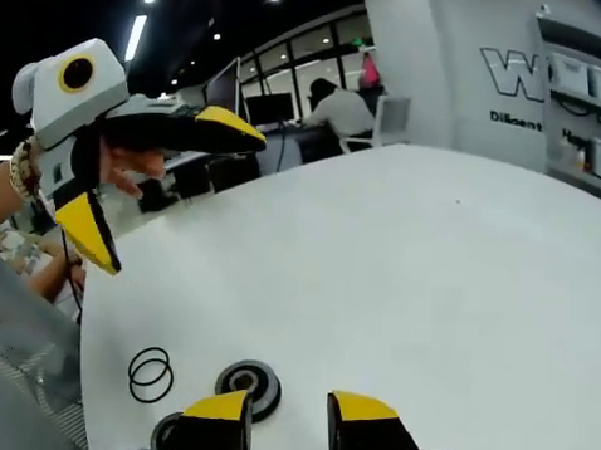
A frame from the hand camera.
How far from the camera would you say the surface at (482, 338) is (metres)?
approximately 0.166 m

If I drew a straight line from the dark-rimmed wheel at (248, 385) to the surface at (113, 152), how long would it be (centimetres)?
approximately 20.4 cm

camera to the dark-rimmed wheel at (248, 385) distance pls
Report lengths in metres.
approximately 0.143 m

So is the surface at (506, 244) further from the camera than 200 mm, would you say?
yes

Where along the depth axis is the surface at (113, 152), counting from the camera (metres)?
approximately 0.173 m

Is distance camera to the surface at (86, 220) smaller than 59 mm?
no

